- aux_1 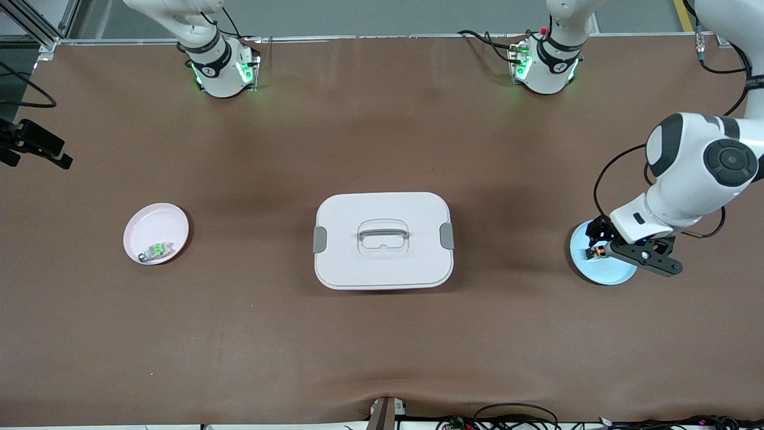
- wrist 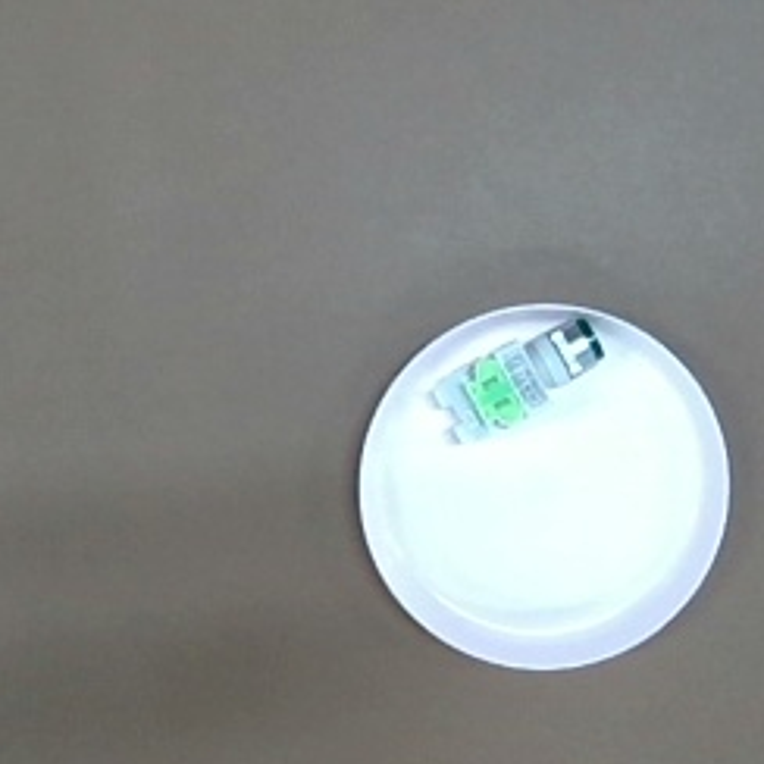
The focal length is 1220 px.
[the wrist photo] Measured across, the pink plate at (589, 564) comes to 18.5 cm.
